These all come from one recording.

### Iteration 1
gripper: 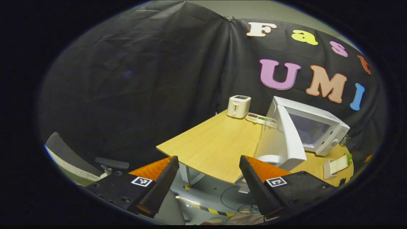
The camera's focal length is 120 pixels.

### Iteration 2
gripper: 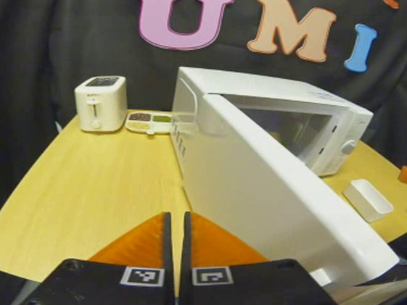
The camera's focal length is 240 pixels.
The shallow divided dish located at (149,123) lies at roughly 0.698 metres from the camera.
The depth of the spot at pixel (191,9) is 0.622 metres.
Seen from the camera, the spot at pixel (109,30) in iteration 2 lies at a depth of 0.620 metres.
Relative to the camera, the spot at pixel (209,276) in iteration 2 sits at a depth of 0.076 metres.
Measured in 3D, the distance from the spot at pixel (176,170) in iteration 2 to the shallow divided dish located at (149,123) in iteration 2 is 0.264 metres.
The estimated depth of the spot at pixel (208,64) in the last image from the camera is 0.744 metres.
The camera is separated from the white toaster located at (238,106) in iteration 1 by 0.715 metres.
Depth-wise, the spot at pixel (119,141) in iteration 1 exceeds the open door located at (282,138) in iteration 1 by 0.292 metres.
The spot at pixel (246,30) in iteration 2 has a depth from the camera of 0.675 metres.
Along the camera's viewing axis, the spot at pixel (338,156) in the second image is 0.510 metres out.
